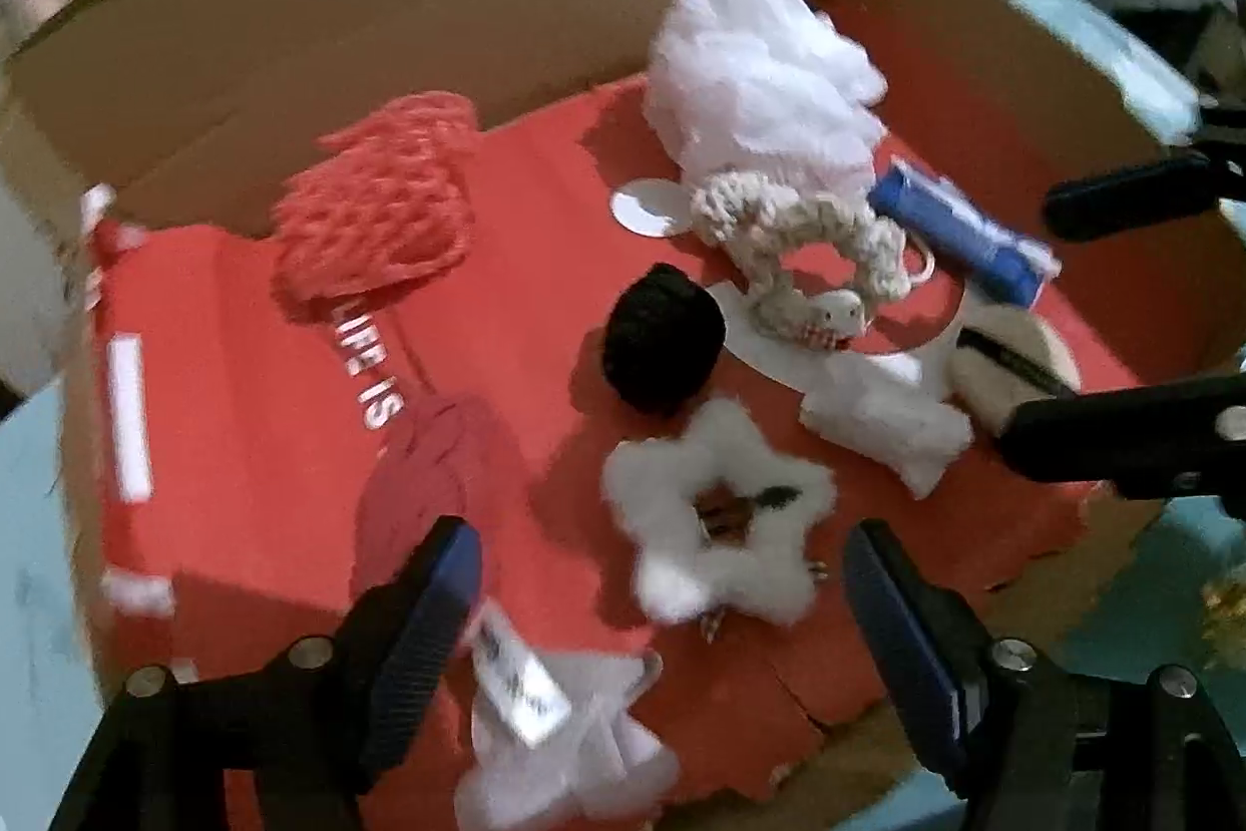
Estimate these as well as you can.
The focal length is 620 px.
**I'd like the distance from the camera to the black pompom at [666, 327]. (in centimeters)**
Looks like 16.3 centimetres.

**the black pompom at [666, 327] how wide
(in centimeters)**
Just about 3.2 centimetres.

